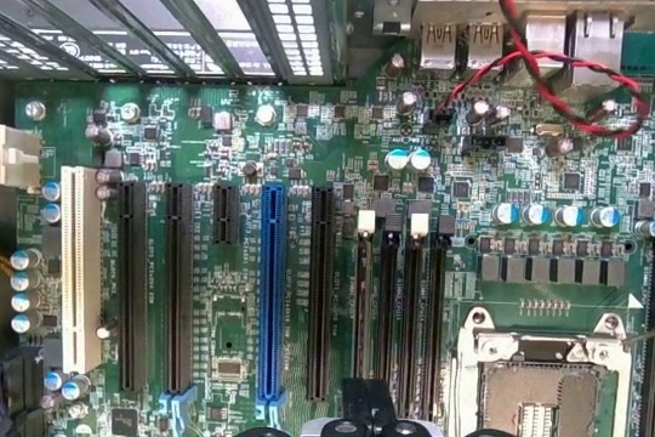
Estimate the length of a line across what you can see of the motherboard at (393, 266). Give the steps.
True span ≈ 27.1 cm
Edge pixels: (15, 286), (651, 254)
Apparent span = √((651 − 15)² + (286 − 254)²) = 637 px
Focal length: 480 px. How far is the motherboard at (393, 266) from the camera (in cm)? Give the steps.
Depth = focal length × true span / apparent span = 480 × 27.1 / 637 = 20.4 cm
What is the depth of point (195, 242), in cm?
20.8
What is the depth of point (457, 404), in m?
0.203
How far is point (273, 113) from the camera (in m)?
0.201
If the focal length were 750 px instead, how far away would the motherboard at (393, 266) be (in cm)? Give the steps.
Depth = focal length × true span / apparent span = 750 × 27.1 / 637 = 31.9 cm
